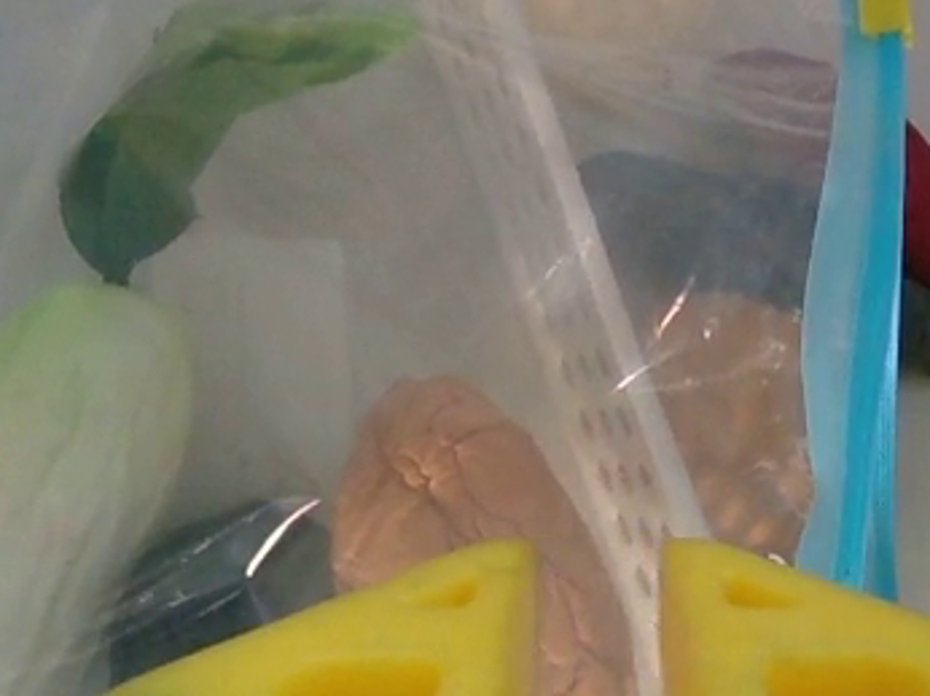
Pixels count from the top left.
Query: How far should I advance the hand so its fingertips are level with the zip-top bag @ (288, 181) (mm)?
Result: 195
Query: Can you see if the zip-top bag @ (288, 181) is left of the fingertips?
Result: Yes
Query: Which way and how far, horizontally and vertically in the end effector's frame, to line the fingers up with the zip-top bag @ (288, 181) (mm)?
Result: left 84, then down 51
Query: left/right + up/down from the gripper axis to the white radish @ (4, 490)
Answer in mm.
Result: left 121, then down 76
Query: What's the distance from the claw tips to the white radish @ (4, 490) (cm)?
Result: 17.4
